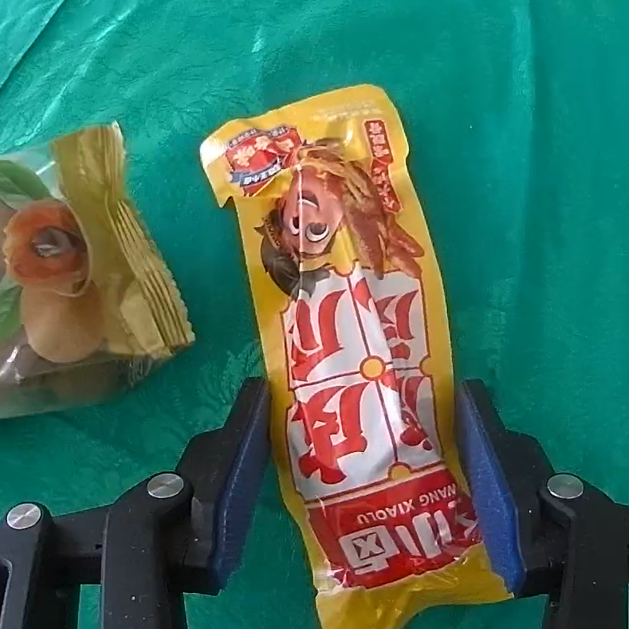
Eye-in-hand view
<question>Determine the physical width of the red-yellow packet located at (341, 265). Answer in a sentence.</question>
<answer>The span of the red-yellow packet located at (341, 265) from edge to edge is 4.1cm.</answer>
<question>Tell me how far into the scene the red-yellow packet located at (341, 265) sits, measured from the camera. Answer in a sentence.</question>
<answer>Measured from the camera, the red-yellow packet located at (341, 265) is 11.0cm away.</answer>
